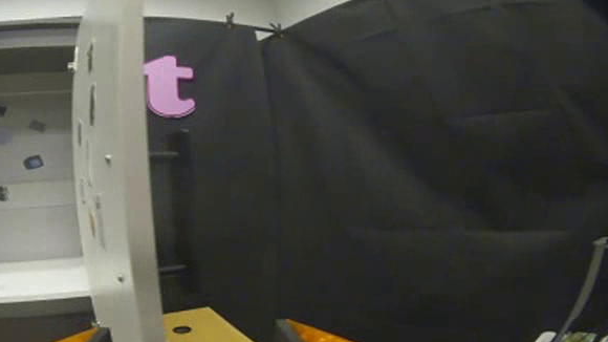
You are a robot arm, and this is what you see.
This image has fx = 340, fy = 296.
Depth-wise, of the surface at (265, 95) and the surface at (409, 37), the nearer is the surface at (409, 37).
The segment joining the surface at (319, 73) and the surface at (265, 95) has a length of 9.6 inches.
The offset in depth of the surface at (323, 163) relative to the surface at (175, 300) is 8.9 inches.
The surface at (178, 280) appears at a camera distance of 42.0 inches.
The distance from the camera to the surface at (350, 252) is 46.9 inches.
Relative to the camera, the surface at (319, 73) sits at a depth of 51.8 inches.
